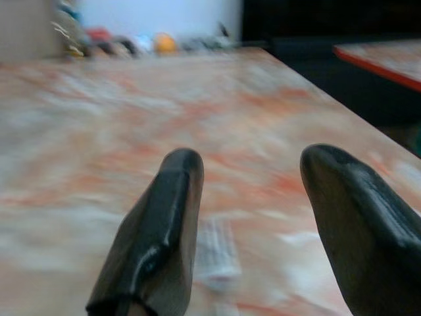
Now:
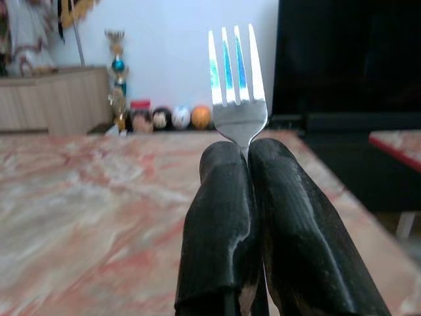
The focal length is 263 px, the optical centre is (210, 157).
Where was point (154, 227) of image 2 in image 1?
[148, 126]
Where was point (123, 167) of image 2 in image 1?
[97, 84]
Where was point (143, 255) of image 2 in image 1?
[144, 146]
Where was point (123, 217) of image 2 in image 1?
[113, 121]
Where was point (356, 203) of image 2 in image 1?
[330, 97]
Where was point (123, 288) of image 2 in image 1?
[134, 169]
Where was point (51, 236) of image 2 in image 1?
[42, 141]
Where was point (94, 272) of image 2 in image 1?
[100, 162]
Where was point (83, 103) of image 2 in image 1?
[28, 28]
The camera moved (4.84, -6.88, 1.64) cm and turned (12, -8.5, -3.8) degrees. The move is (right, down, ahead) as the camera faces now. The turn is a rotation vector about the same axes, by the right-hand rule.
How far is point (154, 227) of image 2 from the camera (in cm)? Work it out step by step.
Same point in image 1: (148, 126)
Lens distortion: small
With the camera's turn undone = (148, 126) rotated by (-12, 8.5, 3.8) degrees = (189, 179)
Shift in y = 179 − 227 = -48 px
Pixels from centre = 179 − 157 = 22 px
Depth = (focal length × move down − pixels from centre × move ahead) ÷ shift = (263 × (-6.88) − 22 × 1.64) ÷ (-48) = (-1809.44 − 36.08) ÷ (-48) = -1845.52 ÷ (-48) = 38.4 cm
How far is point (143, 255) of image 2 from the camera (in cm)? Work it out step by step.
Same point in image 1: (144, 146)
Lens distortion: small
With the camera's turn undone = (144, 146) rotated by (-12, 8.5, 3.8) degrees = (183, 198)
Shift in y = 198 − 255 = -57 px
Pixels from centre = 198 − 157 = 41 px
Depth = (focal length × move down − pixels from centre × move ahead) ÷ shift = (263 × (-6.88) − 41 × 1.64) ÷ (-57) = (-1809.44 − 67.24) ÷ (-57) = -1876.68 ÷ (-57) = 32.9 cm
